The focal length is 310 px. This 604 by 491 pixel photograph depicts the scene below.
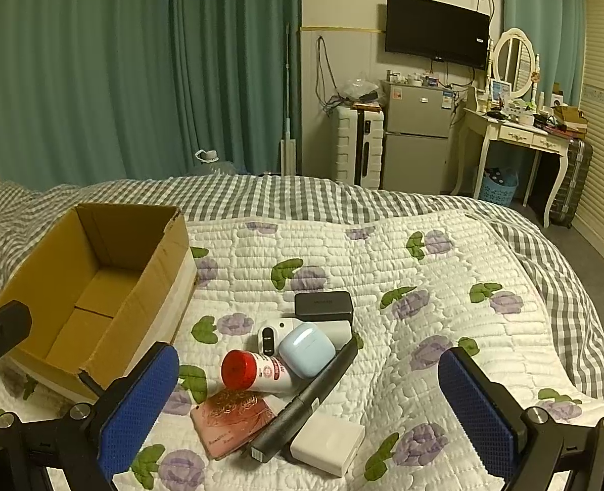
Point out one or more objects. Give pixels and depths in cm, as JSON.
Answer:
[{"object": "small fridge", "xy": [417, 139], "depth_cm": 169.1}, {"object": "dressing table", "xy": [518, 134], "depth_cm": 147.4}, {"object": "white suitcase", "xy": [359, 144], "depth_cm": 171.0}, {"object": "pale blue case", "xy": [308, 350], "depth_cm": 28.5}, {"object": "floral quilt", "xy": [412, 280], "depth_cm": 39.0}, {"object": "white block", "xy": [328, 442], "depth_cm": 22.6}]

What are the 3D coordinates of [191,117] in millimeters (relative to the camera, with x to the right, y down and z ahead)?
(-824, -952, 2083)

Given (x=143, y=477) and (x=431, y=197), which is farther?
(x=431, y=197)

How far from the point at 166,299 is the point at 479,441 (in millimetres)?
291

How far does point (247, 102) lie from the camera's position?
79.63 inches

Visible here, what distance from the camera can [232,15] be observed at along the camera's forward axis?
1692 mm

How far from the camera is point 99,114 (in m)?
1.213

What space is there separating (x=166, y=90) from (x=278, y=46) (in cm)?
82.8

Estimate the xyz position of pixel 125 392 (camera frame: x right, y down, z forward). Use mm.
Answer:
(-49, 40, 69)

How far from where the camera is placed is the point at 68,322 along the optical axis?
325 mm

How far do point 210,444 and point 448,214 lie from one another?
44.6 cm

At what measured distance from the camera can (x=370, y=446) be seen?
22.6 centimetres

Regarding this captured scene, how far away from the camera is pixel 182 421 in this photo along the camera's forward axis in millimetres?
253

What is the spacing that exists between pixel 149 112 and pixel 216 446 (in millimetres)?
1977

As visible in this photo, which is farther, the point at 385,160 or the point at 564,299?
the point at 385,160

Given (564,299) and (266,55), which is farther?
(266,55)

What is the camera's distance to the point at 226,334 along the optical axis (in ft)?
1.101

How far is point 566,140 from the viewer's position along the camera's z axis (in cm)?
141.7
